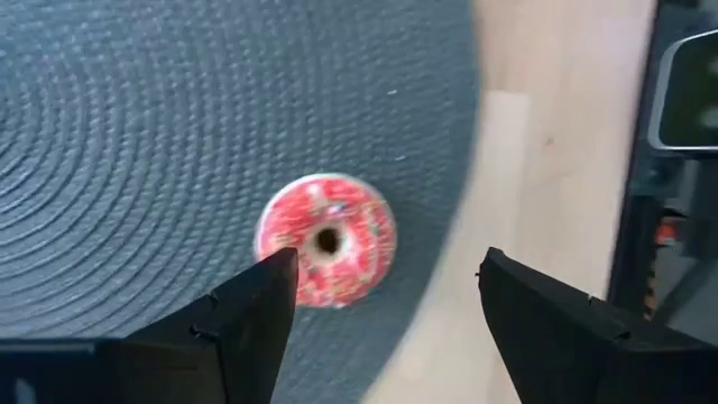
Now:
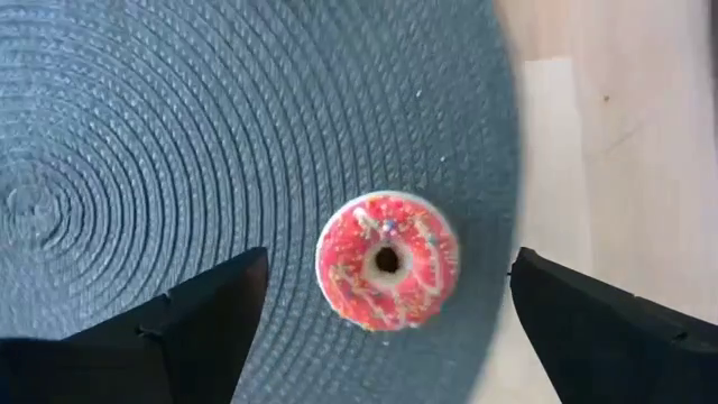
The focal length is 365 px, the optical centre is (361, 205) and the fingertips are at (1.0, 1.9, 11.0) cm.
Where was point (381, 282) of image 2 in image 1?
[319, 259]
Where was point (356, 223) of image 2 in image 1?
[307, 199]
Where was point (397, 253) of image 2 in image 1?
[337, 236]
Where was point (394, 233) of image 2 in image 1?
[341, 216]
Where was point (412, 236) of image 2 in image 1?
[357, 222]
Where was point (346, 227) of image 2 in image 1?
[296, 200]
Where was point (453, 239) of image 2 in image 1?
[394, 233]
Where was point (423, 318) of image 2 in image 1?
[350, 300]
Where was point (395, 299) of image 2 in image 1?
[328, 277]
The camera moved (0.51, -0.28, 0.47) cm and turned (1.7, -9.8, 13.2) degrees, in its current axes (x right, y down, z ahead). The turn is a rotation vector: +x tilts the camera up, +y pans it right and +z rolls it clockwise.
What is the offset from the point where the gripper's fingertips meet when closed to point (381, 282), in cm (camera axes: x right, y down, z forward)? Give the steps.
In image 1: (319, 259)
Lens distortion: small
With the camera's turn undone = (319, 259) rotated by (-1.7, 9.8, -13.2) degrees = (396, 271)
Shift in x = 396 - 381 = 15 px
Pixels from centre = 396 - 361 = 35 px
Depth = (focal length * move right - pixels from centre * move ahead) / shift = (365 * 0.51 - 35 * 0.47) / 15 = (186.15 - 16.45) / 15 = 169.7 / 15 = 11.3 cm
Right of the camera = (x - centre x) * depth / focal length = (381 - 361) * 11.3 / 365 = 0.6 cm
Down from the camera = (y - centre y) * depth / focal length = (282 - 205) * 11.3 / 365 = 2.4 cm
From the fingertips = (right, down, depth) - fingertips = (0.6, 2.4, 11.3) - (1.0, 1.9, 11.0) = (-0.4, 0.5, 0.3) cm
If I closed now, would that point be between the fingertips? yes
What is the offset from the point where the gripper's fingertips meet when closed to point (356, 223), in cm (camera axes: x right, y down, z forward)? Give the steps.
In image 1: (307, 199)
Lens distortion: small
With the camera's turn undone = (307, 199) rotated by (-1.7, 9.8, -13.2) degrees = (371, 215)
Shift in x = 371 - 356 = 15 px
Pixels from centre = 371 - 361 = 10 px
Depth = (focal length * move right - pixels from centre * move ahead) / shift = (365 * 0.51 - 10 * 0.47) / 15 = (186.15 - 4.7) / 15 = 181.45 / 15 = 12.1 cm
Right of the camera = (x - centre x) * depth / focal length = (356 - 361) * 12.1 / 365 = -0.2 cm
Down from the camera = (y - centre y) * depth / focal length = (223 - 205) * 12.1 / 365 = 0.6 cm
From the fingertips = (right, down, depth) - fingertips = (-0.2, 0.6, 12.1) - (1.0, 1.9, 11.0) = (-1.2, -1.3, 1.1) cm
If I closed now, would that point be between the fingertips? no
